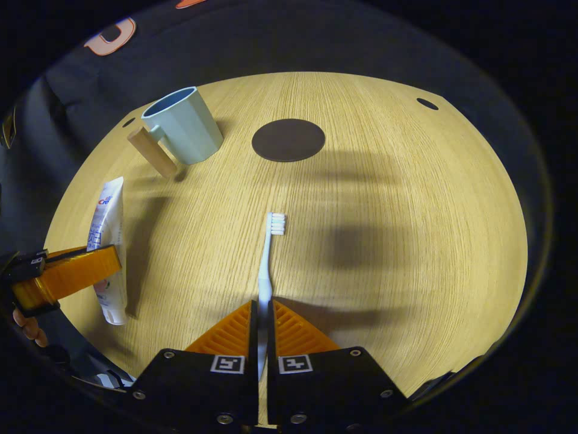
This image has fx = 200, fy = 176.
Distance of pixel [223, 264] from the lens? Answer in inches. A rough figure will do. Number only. 6
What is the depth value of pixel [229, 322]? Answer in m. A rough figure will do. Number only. 0.10
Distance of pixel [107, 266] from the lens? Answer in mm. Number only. 95
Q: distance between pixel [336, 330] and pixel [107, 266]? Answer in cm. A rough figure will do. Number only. 19
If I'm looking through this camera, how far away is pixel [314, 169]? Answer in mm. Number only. 189
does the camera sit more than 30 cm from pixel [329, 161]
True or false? false
